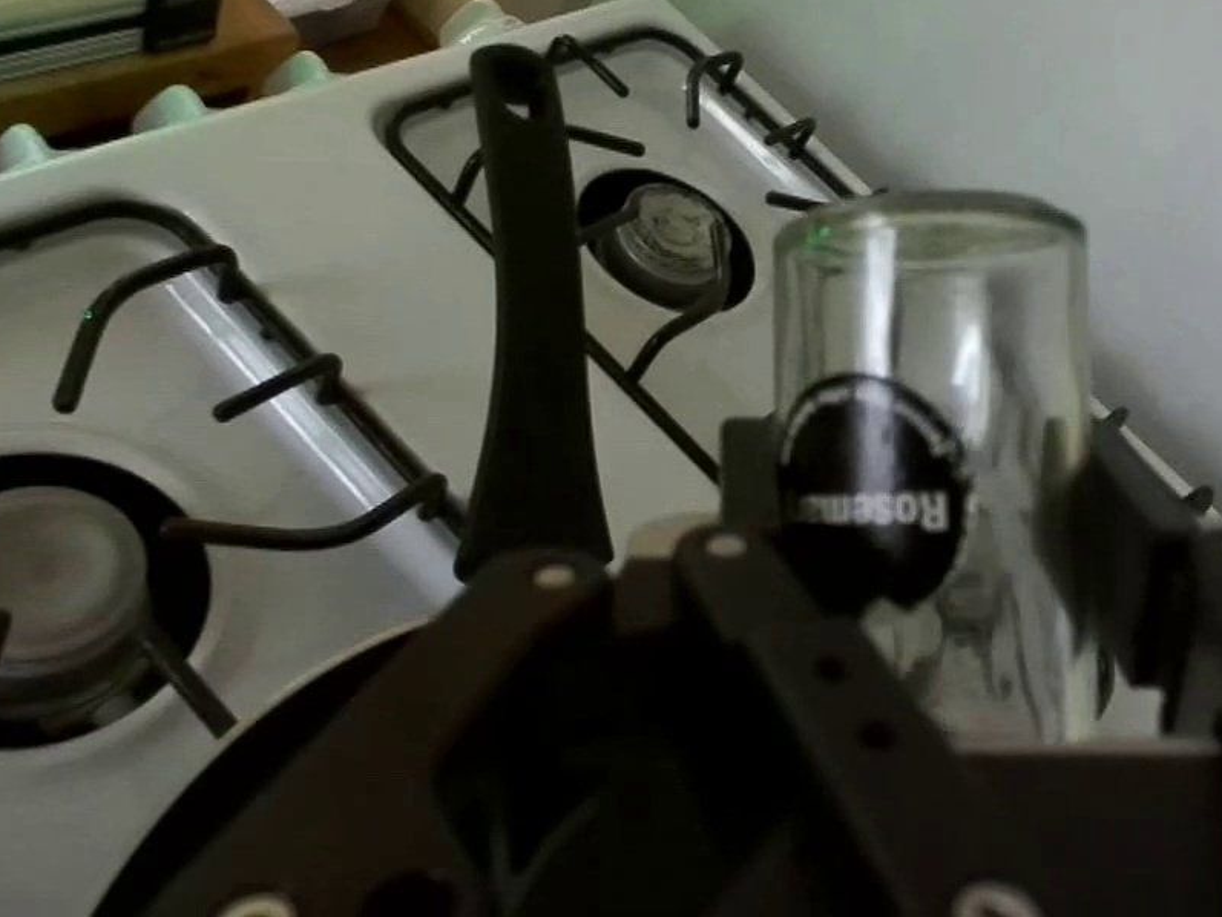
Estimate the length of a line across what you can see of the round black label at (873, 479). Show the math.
Actual span ≈ 2.8 cm
Edges: (868, 376), (880, 595)
Span in the image = √((880 − 868)² + (595 − 376)²) = 219 px
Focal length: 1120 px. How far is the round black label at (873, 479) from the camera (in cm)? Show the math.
Depth = focal length × actual span ÷ span in the image = 1120 × 2.8 ÷ 219 = 14.3 cm
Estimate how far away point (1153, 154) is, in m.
0.62
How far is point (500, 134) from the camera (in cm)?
35.8
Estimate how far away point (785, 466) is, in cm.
15.0
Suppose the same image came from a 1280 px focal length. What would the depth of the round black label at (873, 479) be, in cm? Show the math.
Depth = focal length × actual span ÷ span in the image = 1280 × 2.8 ÷ 219 = 16.4 cm
